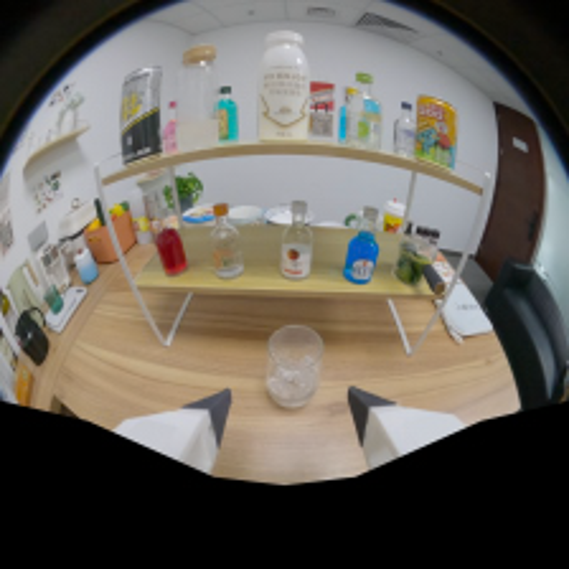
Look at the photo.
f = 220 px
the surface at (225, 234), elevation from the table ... 22.3 centimeters
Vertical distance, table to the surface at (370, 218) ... 24.8 centimeters
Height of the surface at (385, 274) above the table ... 15.9 centimeters
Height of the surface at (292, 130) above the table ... 34.2 centimeters
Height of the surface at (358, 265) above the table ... 19.0 centimeters
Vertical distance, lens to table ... 33.5 centimeters
